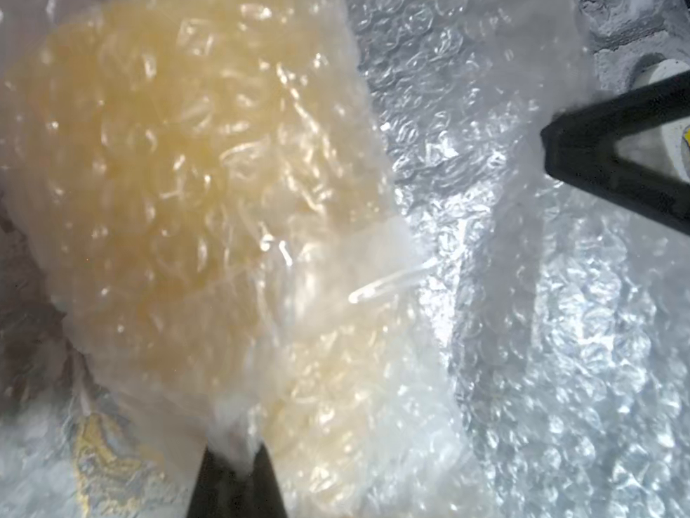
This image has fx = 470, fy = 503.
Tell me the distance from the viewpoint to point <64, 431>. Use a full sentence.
The camera sees point <64, 431> at a depth of 12.8 cm.
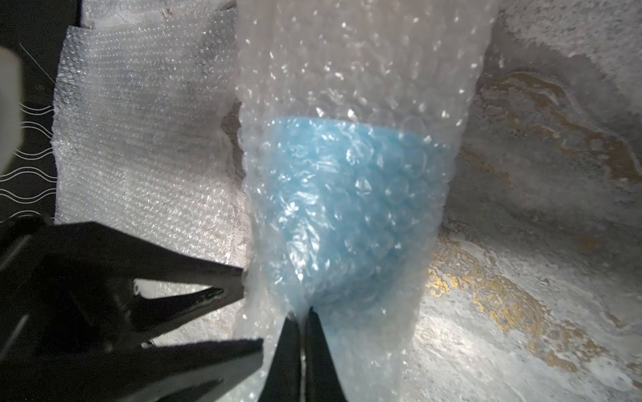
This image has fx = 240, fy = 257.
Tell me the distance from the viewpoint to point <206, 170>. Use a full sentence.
The camera sees point <206, 170> at a depth of 25.4 cm.
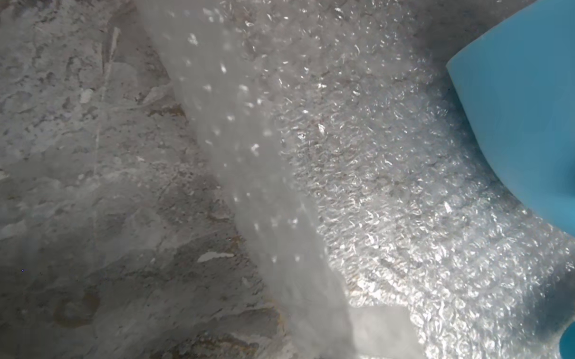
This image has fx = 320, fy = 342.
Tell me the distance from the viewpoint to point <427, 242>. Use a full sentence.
The camera sees point <427, 242> at a depth of 15.9 cm.
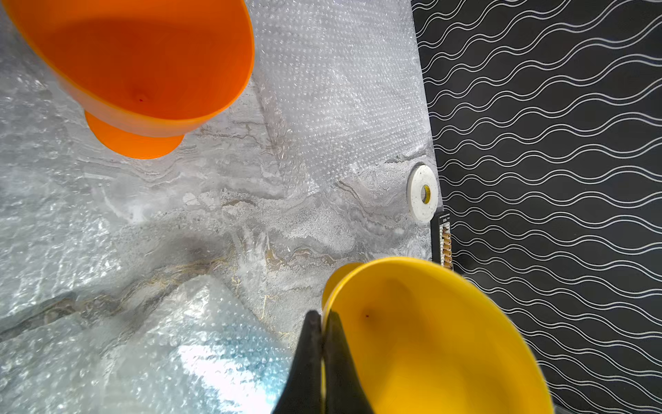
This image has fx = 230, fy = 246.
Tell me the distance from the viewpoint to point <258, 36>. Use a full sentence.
The camera sees point <258, 36> at a depth of 28.5 cm.
